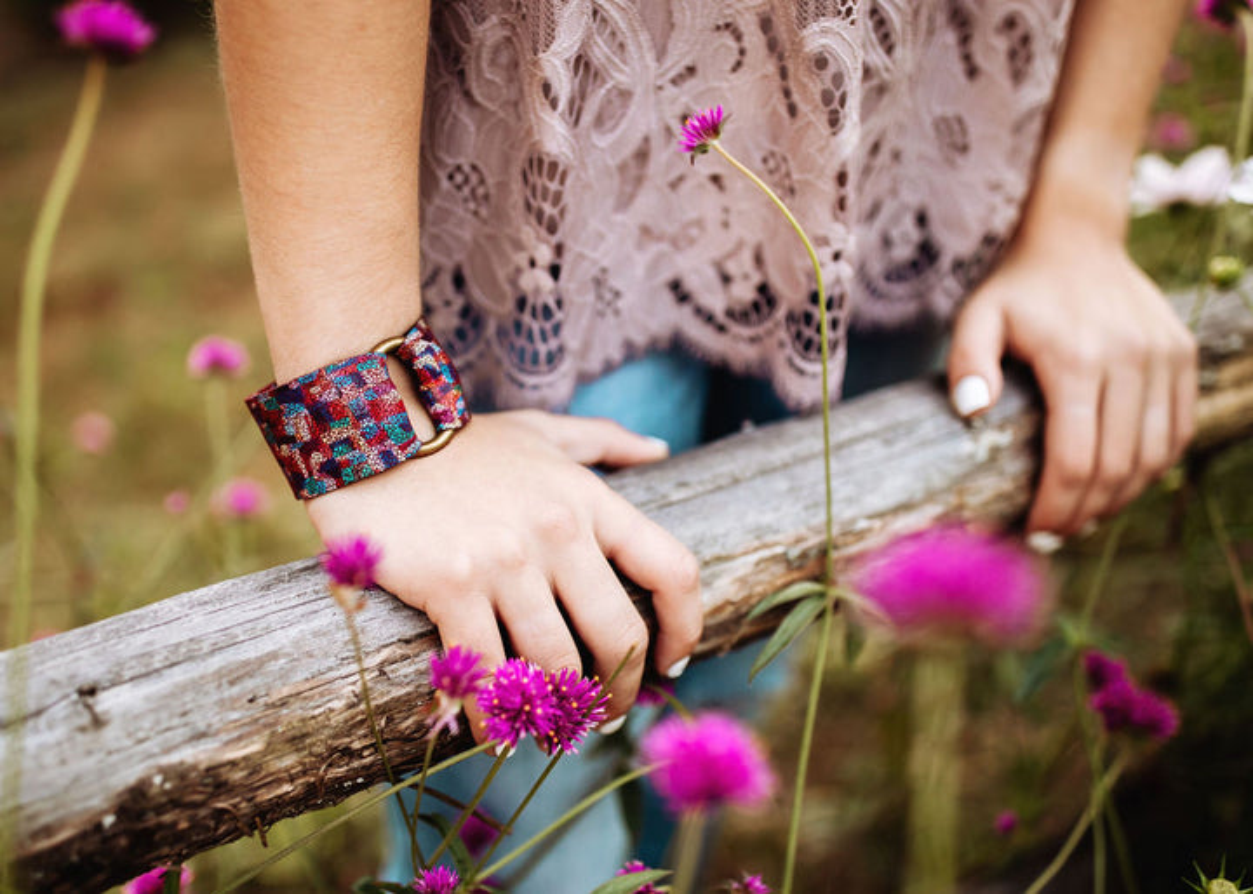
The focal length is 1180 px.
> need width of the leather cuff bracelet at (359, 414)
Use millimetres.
37mm
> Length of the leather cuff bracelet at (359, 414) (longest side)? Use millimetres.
63mm
